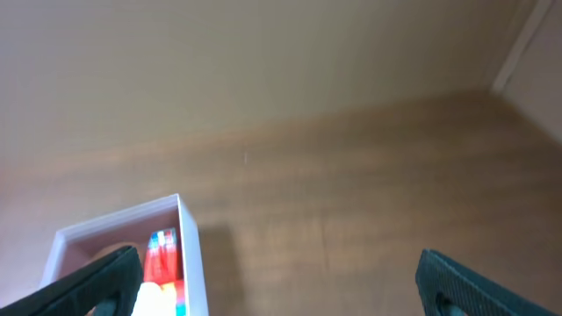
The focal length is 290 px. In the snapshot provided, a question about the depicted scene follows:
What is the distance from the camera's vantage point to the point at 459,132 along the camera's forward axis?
59.6 centimetres

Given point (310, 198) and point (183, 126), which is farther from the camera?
point (183, 126)

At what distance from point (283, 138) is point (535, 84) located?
536 mm

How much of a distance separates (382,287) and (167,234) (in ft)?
1.06

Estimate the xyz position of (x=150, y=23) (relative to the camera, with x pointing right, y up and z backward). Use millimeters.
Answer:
(-237, 248, -524)

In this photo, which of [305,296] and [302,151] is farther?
[302,151]

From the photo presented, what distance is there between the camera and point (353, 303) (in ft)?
1.29

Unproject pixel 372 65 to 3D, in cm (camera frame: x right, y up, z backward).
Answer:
(20.6, 20.0, -62.2)

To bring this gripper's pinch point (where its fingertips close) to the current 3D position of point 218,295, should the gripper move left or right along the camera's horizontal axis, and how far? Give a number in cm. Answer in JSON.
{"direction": "left", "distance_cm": 9.0}

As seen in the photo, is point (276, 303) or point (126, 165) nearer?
point (276, 303)

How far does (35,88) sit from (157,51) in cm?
27.8

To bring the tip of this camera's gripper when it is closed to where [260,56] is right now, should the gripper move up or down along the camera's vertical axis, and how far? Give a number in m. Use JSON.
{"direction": "up", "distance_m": 0.242}

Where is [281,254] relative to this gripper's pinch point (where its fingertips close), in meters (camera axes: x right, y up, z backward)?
(0.005, -0.123, -0.363)

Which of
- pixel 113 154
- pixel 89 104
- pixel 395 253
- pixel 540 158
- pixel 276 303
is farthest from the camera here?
pixel 113 154

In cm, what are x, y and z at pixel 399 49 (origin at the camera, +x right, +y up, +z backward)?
(25.6, 22.8, -60.2)

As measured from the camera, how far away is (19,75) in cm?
56.7

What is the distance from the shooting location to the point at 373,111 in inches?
26.84

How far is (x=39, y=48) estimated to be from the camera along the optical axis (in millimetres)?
537

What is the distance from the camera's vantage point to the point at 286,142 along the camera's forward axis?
643mm

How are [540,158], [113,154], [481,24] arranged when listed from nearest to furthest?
[540,158]
[481,24]
[113,154]

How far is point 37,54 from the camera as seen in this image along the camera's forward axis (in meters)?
0.54

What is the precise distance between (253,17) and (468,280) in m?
0.56

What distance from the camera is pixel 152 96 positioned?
2.060ft

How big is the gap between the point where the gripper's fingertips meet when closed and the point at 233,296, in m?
0.38

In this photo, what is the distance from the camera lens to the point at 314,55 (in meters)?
0.59

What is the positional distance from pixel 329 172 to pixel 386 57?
0.925ft

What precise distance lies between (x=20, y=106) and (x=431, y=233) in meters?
0.85
